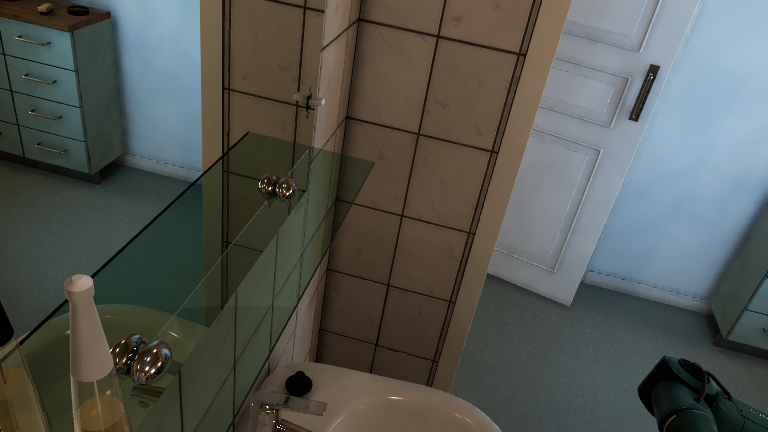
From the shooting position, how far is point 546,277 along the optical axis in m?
2.717

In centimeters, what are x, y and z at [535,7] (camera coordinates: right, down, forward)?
(26.5, -36.4, 103.2)

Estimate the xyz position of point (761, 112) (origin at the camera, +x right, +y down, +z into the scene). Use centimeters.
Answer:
(150.5, -41.3, 235.5)

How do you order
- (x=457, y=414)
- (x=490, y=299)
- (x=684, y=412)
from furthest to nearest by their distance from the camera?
(x=490, y=299), (x=457, y=414), (x=684, y=412)

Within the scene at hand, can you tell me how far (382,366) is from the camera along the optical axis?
61.23 inches

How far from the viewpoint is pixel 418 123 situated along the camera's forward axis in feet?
3.901

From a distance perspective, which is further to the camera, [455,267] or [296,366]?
[455,267]

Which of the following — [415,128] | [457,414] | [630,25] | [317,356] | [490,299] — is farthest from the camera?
[490,299]

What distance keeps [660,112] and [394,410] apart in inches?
76.10

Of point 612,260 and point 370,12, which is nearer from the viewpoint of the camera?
point 370,12

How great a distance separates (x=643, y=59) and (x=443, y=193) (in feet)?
4.311

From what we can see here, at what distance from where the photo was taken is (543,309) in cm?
269.9

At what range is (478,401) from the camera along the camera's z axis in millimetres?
2189

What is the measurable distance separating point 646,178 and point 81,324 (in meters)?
2.623

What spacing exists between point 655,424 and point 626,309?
0.675 metres

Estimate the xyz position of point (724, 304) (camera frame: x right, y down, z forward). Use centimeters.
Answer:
(153.2, 39.8, 265.9)

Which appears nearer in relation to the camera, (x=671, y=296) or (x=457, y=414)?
(x=457, y=414)

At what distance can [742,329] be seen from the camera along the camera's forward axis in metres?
2.523

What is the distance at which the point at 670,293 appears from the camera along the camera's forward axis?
284.4 cm

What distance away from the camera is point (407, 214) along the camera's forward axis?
4.275 ft

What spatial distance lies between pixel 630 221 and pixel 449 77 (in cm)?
190.1

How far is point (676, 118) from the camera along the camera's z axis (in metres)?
2.439

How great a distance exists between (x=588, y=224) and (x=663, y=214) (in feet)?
1.373
